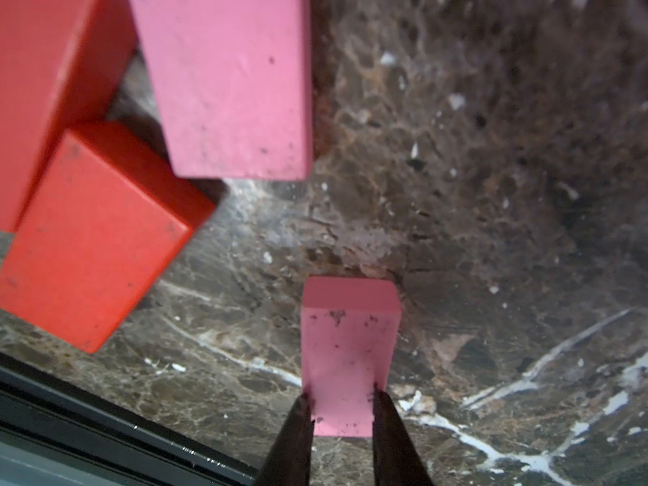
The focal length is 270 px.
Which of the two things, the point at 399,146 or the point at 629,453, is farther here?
the point at 629,453

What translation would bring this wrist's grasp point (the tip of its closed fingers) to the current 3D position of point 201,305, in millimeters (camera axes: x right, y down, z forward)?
(-49, -32, 3)

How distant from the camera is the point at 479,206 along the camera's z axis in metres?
0.07

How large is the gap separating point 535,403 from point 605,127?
0.11m

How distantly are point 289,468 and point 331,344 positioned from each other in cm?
3.0

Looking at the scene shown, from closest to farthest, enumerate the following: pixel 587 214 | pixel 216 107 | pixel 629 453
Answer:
pixel 216 107, pixel 587 214, pixel 629 453

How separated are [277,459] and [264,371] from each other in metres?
0.05

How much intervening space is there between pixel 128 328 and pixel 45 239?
0.04 meters

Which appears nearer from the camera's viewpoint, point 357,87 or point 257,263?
point 357,87

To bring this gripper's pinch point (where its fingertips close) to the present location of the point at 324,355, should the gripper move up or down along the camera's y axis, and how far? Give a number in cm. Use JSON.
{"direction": "up", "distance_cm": 2.0}

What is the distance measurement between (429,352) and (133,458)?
0.16 meters

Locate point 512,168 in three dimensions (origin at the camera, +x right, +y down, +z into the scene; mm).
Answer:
(50, -18, 70)

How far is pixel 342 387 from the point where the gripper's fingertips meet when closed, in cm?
0.7

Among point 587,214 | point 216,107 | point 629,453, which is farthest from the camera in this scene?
point 629,453

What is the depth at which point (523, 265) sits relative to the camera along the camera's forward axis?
84 millimetres

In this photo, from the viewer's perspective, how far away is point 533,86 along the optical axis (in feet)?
0.20

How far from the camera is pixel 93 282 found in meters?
0.07

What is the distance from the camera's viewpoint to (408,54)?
6.1 centimetres

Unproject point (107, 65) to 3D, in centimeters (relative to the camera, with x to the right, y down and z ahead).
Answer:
(-4.4, -3.4, 5.9)

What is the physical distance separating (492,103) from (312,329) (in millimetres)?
73

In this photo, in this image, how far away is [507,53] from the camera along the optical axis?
0.06 meters

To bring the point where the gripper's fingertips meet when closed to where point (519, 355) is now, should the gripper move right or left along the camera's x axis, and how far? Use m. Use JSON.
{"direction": "right", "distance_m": 0.070}

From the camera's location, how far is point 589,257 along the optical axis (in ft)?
0.27

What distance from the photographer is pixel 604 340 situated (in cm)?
9.6

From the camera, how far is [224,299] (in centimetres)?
9.5

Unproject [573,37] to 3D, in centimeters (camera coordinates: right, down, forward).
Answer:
(5.4, -4.2, 5.7)
